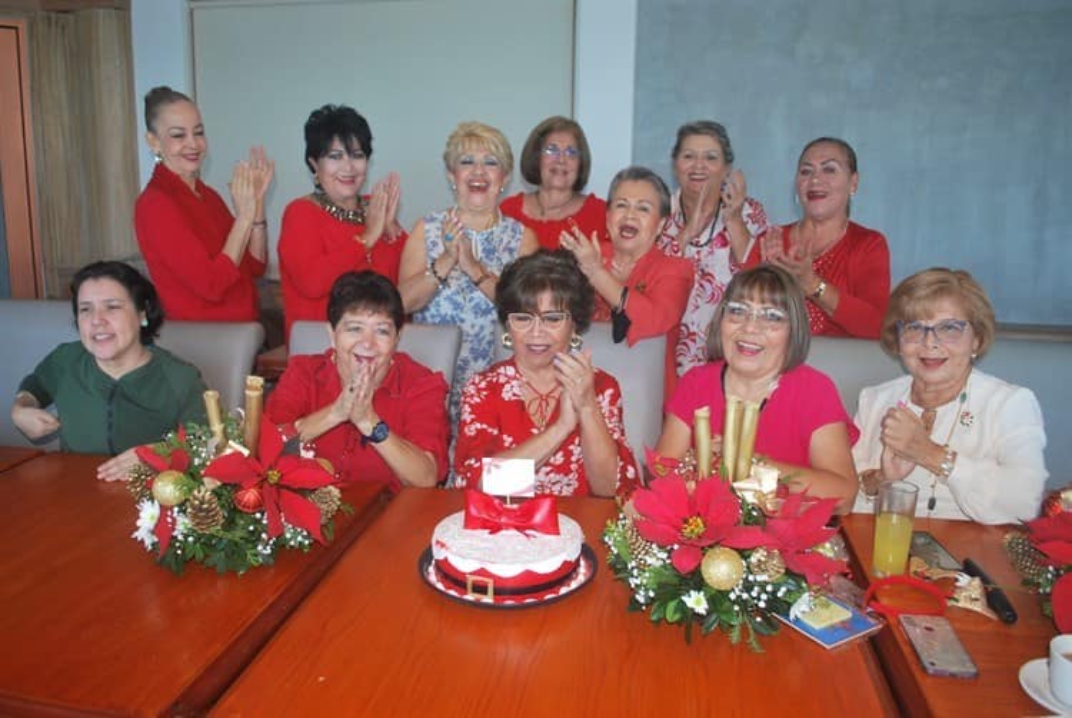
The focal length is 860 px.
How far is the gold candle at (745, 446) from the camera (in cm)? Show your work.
Opposite edges: (752, 402), (741, 480)
Real size across the line of sight ≈ 13.2 cm
Size in pixels = √((752 - 741)² + (480 - 402)²) = 79 px
Depth = focal length · real size / size in pixels = 860 · 13.2 / 79 = 143.7 cm
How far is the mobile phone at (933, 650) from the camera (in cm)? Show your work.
Opposite edges: (898, 618), (977, 674)
Real size across the line of sight ≈ 14.8 cm
Size in pixels = √((977 - 898)² + (674 - 618)²) = 97 px
Depth = focal length · real size / size in pixels = 860 · 14.8 / 97 = 131.2 cm
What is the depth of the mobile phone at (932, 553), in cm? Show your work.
Opposite edges: (911, 541), (961, 565)
Real size across the line of sight ≈ 10.8 cm
Size in pixels = √((961 - 911)² + (565 - 541)²) = 55 px
Depth = focal length · real size / size in pixels = 860 · 10.8 / 55 = 168.9 cm
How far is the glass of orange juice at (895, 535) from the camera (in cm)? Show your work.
Opposite edges: (898, 481), (886, 577)
Real size across the line of sight ≈ 17.6 cm
Size in pixels = √((898 - 886)² + (577 - 481)²) = 97 px
Depth = focal length · real size / size in pixels = 860 · 17.6 / 97 = 156.0 cm
